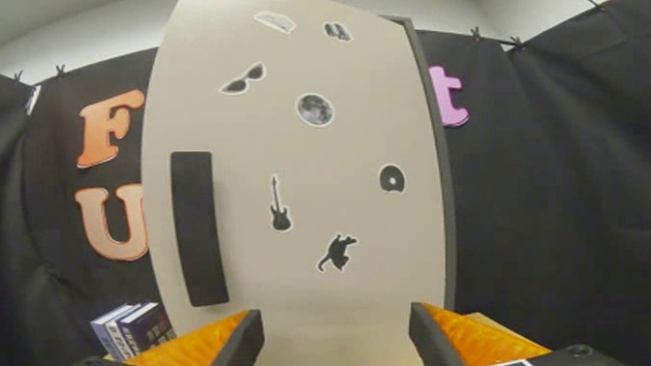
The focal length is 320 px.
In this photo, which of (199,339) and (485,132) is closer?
(199,339)

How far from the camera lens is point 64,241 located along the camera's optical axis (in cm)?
77.4

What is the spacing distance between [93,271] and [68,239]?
15.4 centimetres

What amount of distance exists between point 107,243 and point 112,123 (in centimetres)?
42.0

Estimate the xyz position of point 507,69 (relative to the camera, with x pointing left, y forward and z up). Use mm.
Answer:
(-641, 936, 481)

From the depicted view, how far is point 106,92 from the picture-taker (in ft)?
2.649

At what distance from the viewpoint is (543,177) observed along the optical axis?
0.910 meters

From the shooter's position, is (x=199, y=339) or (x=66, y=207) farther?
(x=66, y=207)

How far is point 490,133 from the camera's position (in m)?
0.907

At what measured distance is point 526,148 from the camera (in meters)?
0.914

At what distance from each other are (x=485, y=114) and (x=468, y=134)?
0.365ft

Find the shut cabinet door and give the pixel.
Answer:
(294, 231)

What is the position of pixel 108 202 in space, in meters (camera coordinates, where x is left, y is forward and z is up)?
(0.649, 0.793, -0.055)

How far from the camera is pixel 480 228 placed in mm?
883

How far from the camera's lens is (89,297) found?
30.49 inches

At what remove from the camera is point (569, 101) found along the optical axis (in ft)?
2.701

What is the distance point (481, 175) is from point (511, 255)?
0.318 metres
